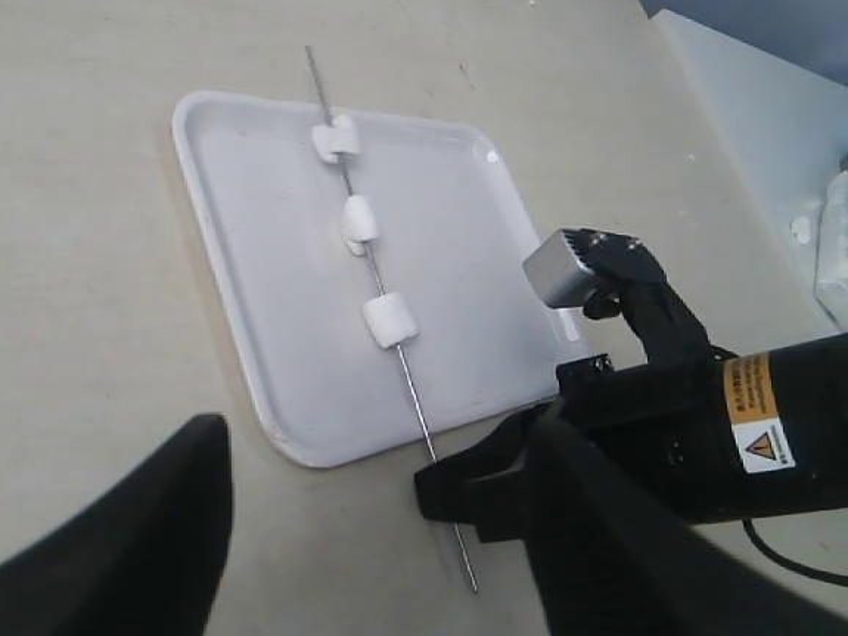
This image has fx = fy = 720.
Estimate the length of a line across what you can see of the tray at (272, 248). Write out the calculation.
True size ~ 19.6 cm
Opposite edges: (308, 103), (443, 431)
Size in pixels = sqrt((443 - 308)**2 + (431 - 103)**2) = 355 px
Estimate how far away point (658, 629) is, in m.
0.070
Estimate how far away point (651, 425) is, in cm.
26.0
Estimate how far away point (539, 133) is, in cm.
59.2
